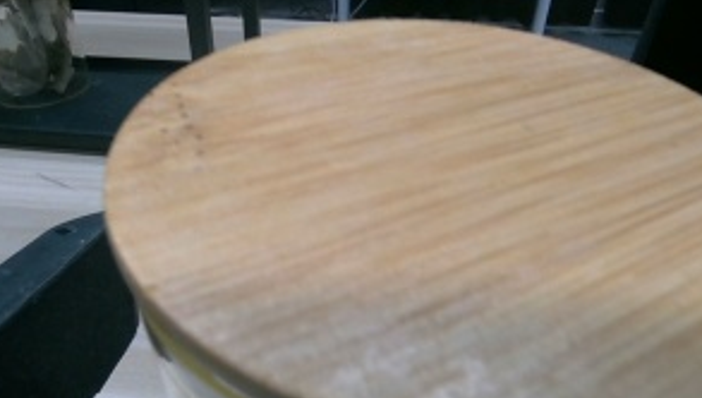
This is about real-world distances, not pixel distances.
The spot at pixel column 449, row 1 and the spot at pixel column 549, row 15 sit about 42 cm from each other.
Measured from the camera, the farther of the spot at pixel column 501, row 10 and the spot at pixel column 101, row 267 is the spot at pixel column 501, row 10.
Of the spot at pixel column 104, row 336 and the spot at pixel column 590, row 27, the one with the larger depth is the spot at pixel column 590, row 27.
